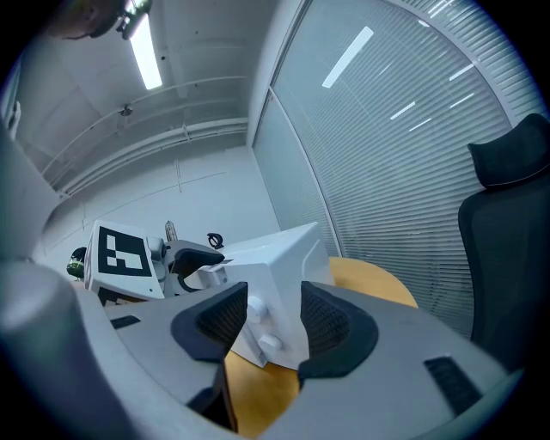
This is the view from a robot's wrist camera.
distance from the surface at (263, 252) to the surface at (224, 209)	6.4 feet
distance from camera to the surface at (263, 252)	0.7 feet
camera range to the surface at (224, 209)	6.6 feet
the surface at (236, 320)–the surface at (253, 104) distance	7.0 feet
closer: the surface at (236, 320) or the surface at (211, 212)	the surface at (236, 320)
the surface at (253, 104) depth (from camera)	4.8 feet
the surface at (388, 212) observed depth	1.8 feet
